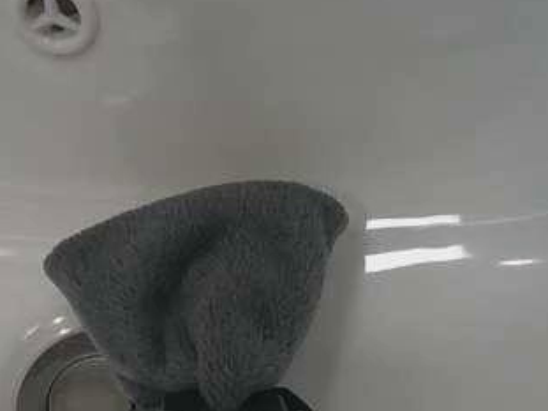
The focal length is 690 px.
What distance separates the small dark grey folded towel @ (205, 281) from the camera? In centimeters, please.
18.3 cm.
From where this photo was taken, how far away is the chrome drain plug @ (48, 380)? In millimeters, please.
Maybe 253 mm.
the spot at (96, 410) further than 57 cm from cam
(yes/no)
No
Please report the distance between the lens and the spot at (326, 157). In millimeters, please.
About 236 mm.
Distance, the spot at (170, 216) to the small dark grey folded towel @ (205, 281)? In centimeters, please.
It comes to 2.1 cm.
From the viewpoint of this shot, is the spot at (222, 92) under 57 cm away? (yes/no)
Yes
